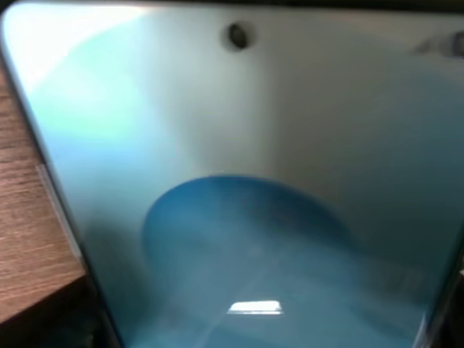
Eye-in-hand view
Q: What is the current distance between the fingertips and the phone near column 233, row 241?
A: The gap is 1.1 inches.
